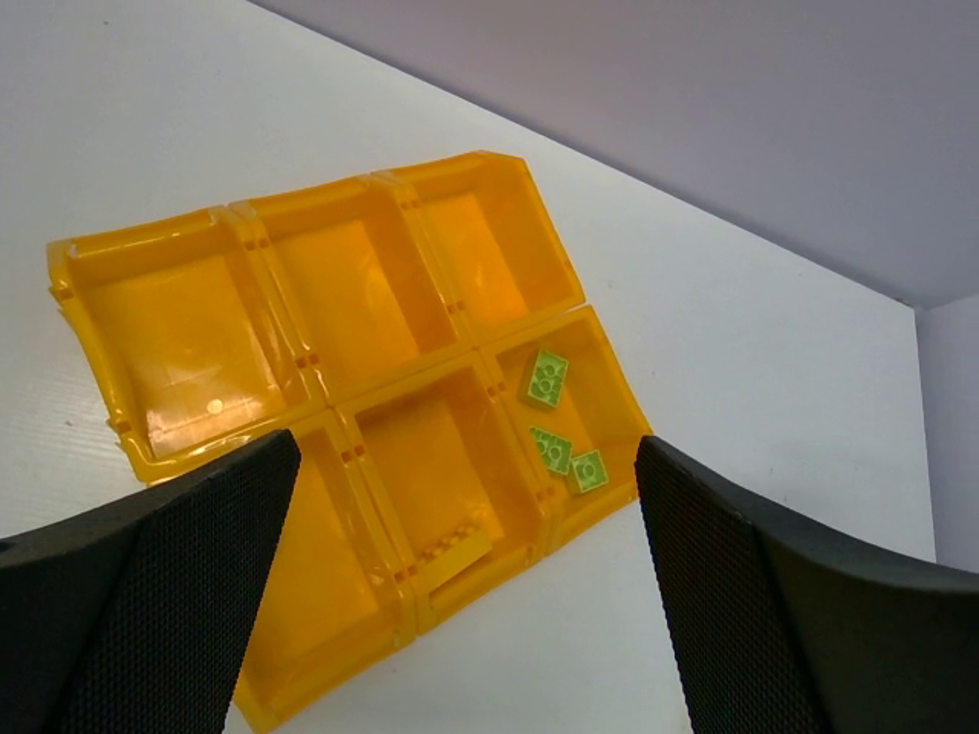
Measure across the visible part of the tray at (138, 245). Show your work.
Real size: about 35.1 cm
Opposite edges: (275, 194), (462, 608)
Size in pixels = sqrt((462 - 275)^2 + (608 - 194)^2) = 454 px
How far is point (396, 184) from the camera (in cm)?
47.5
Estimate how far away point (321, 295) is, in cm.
49.9
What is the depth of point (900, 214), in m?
0.686
